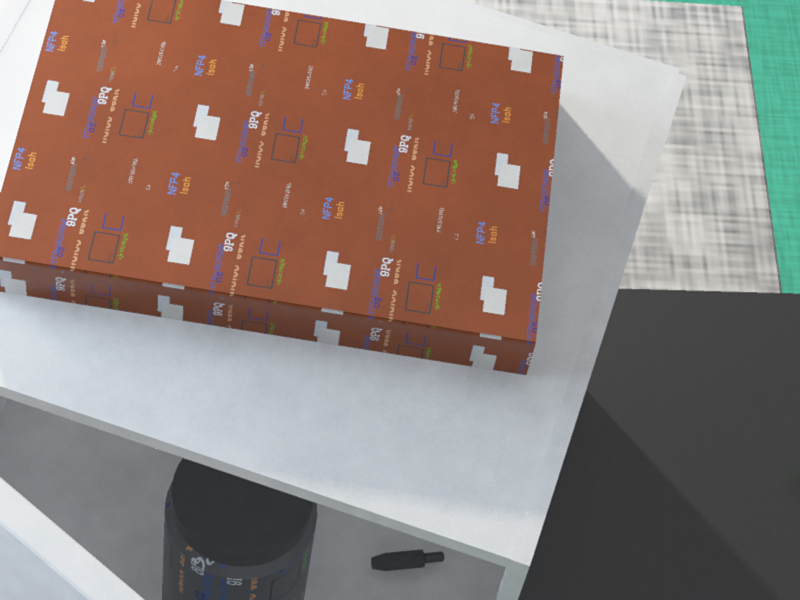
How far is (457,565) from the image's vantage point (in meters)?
1.10

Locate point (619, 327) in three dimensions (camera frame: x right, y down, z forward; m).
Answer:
(0.125, 0.016, 1.204)

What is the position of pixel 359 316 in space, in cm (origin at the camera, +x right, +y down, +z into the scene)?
(-1.6, 0.7, 83.7)

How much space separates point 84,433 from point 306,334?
11.94 inches

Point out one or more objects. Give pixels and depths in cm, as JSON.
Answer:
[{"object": "plug", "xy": [405, 560], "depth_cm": 108.9}]

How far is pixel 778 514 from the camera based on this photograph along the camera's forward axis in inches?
45.16

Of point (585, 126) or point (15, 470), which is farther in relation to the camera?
point (15, 470)

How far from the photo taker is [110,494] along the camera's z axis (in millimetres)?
1102

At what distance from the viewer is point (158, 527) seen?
43.07 inches

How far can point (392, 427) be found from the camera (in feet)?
2.75

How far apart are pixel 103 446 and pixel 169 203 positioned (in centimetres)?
29.2

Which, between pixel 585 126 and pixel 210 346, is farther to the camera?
pixel 585 126

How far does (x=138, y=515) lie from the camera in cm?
109.7

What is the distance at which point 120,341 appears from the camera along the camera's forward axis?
2.775 feet

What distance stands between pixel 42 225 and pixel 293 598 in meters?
0.24

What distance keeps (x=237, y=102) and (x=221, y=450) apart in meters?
0.16

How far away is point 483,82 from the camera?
90.9cm

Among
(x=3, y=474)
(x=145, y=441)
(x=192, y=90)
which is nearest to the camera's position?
(x=145, y=441)
